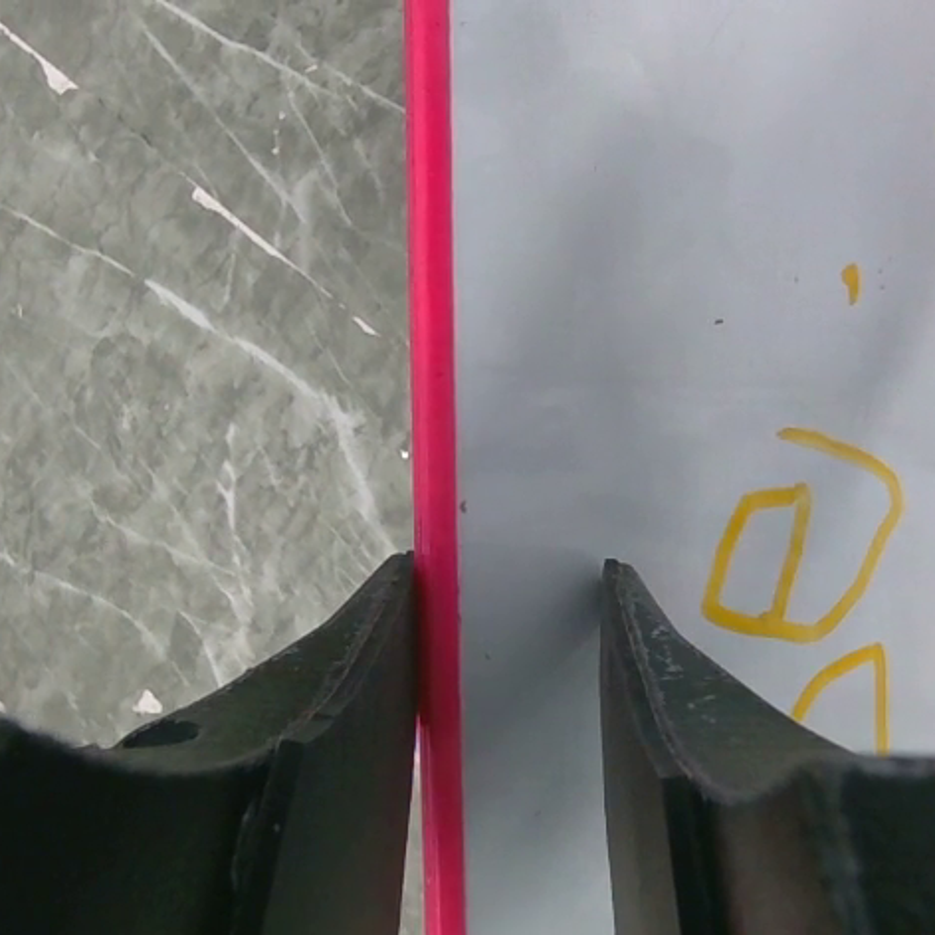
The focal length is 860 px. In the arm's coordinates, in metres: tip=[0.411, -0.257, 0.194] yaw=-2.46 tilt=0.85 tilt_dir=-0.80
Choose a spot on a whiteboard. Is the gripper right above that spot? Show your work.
Whiteboard: at (874, 248)
Where the gripper would land: (519, 580)
Offset right in the picture ≈ 0.069 m
Offset up in the picture ≈ 0.065 m
Picture right, in the arm's axes = (cos(yaw), sin(yaw)) = (cos(-2.46), sin(-2.46)) = (-0.777, -0.630)
Picture up, in the arm's axes = (-sin(yaw), cos(yaw)) = (0.630, -0.777)
Move = offset right × picture right + offset up × picture up = 0.069 × (-0.777, -0.630) + 0.065 × (0.630, -0.777) = (-0.013, -0.094) m
Goal = tip + move = (0.411, -0.257) + (-0.013, -0.094) = (0.398, -0.351) m
Length of the move = √((-0.013)² + (-0.094)²) = 0.095 m
Lined up (within 0.02 m)? 0.095 ≥ 0.02, so no
